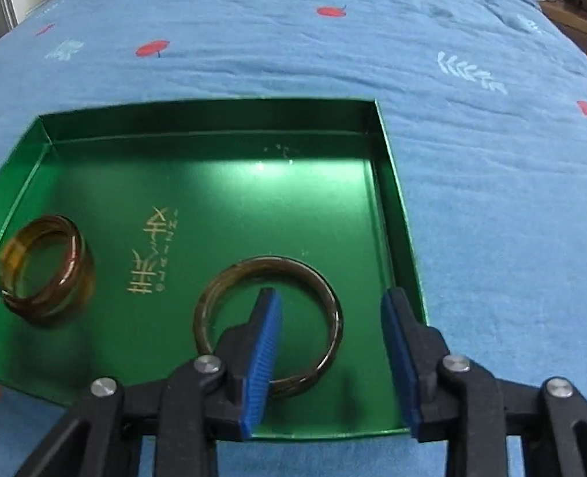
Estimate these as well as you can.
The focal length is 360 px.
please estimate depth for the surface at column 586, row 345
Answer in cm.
16.1 cm.

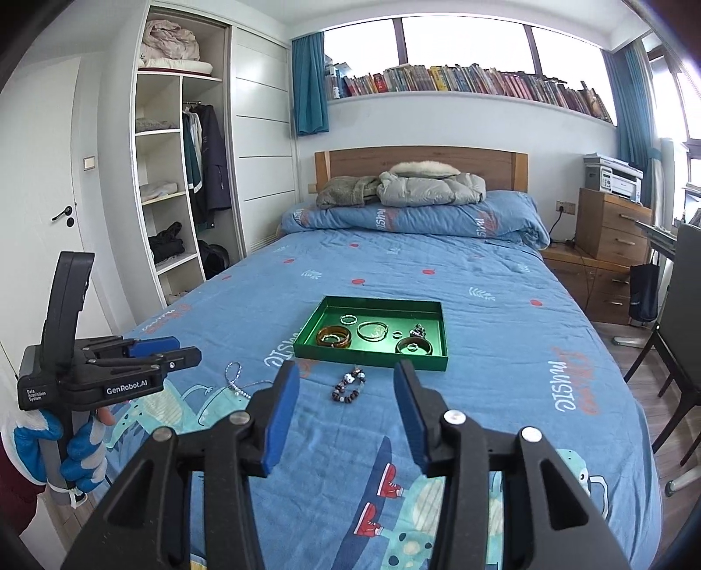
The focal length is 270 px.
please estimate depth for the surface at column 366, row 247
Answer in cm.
120.3 cm.

